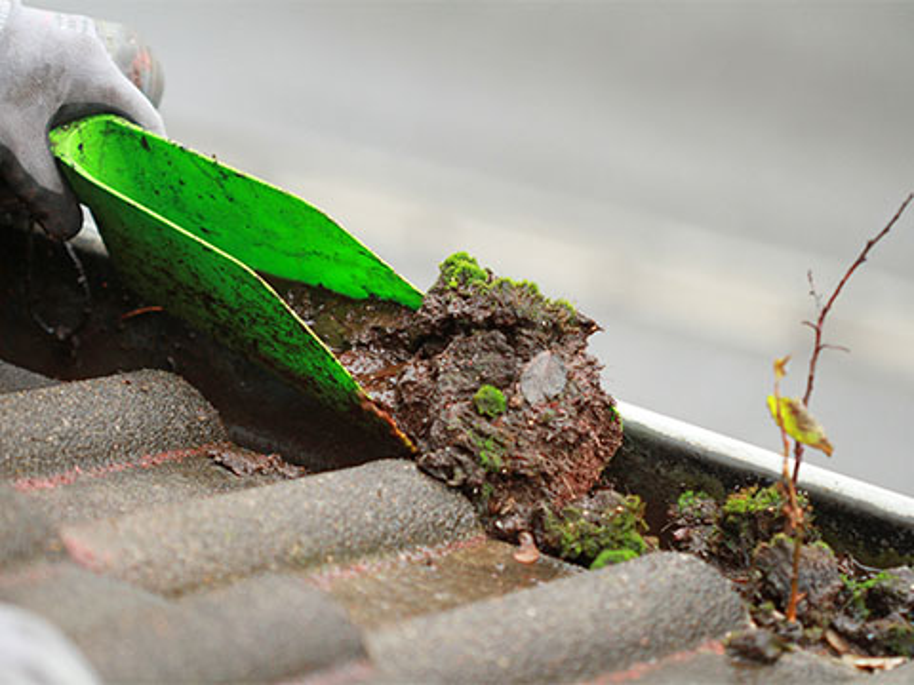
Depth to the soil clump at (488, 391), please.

66.7 cm

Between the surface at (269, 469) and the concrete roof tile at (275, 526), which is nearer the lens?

the concrete roof tile at (275, 526)

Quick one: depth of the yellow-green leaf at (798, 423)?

56.2 cm

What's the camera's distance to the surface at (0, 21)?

76.5 cm

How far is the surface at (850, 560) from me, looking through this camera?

65.1 cm

